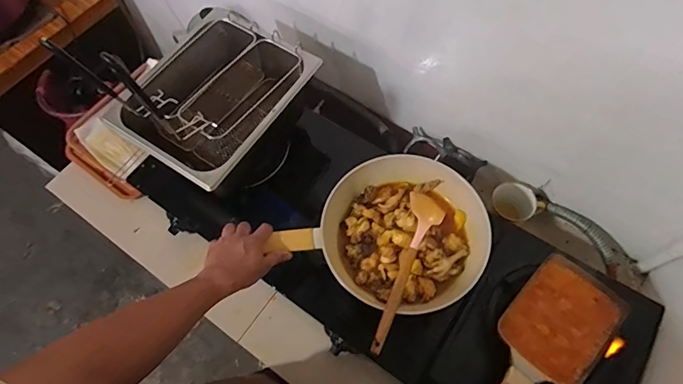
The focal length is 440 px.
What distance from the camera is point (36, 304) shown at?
157.7 cm

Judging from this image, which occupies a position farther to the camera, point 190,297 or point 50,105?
point 50,105

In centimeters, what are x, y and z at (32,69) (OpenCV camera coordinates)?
(-91.7, -36.4, 131.0)

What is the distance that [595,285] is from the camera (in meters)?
0.74

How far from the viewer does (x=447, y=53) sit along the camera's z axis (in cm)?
81.8

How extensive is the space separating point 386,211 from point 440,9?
1.187 feet

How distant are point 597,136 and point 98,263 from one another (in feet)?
5.42

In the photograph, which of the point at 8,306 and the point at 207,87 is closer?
the point at 207,87

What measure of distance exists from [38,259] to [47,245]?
5.9 centimetres

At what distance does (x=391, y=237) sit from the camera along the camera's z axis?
787 mm

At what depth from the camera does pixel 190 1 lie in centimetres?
143.4

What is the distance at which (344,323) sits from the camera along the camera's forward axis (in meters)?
0.86

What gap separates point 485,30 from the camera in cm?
73.1

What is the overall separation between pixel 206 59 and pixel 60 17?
0.77m

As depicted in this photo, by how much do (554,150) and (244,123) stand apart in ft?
1.96

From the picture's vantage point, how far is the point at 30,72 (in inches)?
51.63

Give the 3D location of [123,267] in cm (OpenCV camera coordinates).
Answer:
(-82.9, 28.6, 167.9)

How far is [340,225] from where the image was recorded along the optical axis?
2.683ft

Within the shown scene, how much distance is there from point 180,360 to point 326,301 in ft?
2.62

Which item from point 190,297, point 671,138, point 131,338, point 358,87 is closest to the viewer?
point 131,338

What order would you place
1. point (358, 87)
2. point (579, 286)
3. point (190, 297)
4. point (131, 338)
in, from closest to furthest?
point (131, 338) < point (190, 297) < point (579, 286) < point (358, 87)

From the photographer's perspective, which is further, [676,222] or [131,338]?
[676,222]

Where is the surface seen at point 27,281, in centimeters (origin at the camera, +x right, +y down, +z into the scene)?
(-114.2, 32.6, 160.8)
